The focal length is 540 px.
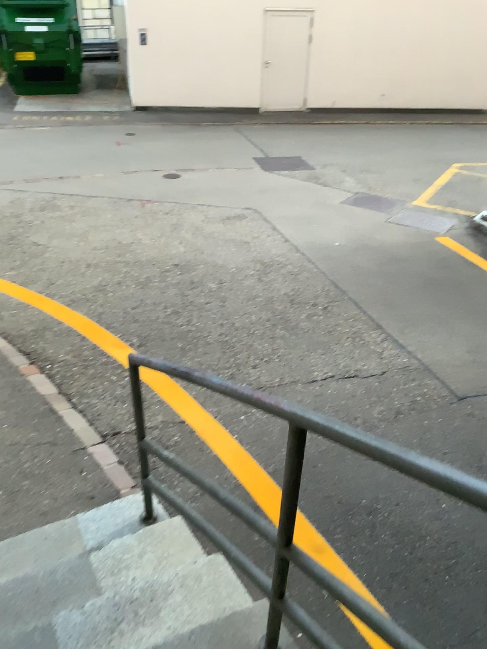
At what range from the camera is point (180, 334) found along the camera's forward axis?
13.8ft

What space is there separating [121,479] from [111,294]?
7.11ft

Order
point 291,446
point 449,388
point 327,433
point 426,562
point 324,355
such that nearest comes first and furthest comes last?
point 327,433 → point 291,446 → point 426,562 → point 449,388 → point 324,355

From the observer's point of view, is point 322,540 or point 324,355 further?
point 324,355

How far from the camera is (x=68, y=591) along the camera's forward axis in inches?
83.0

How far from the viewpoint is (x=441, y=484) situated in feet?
2.79

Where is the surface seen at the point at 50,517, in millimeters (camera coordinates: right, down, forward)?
(-935, 974, 2627)

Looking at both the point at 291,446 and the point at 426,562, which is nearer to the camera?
the point at 291,446

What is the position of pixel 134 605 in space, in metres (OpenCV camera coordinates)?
(-0.39, 1.04, 1.94)

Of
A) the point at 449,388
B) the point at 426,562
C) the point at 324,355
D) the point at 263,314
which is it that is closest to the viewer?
the point at 426,562

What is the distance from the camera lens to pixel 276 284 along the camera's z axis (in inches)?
194

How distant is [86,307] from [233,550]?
319cm

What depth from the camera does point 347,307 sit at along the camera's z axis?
4.62m

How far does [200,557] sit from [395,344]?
245 centimetres

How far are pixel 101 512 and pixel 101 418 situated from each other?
84 centimetres

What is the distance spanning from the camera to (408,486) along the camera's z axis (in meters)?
2.88

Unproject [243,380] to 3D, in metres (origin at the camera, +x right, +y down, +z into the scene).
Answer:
(0.01, 0.43, 3.72)

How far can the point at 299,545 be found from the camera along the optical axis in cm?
256

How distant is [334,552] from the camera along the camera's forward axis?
99.9 inches

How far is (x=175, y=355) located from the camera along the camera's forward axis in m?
4.02

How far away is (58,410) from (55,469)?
1.69ft

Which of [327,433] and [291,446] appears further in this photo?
[291,446]

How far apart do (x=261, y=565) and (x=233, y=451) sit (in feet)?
2.40
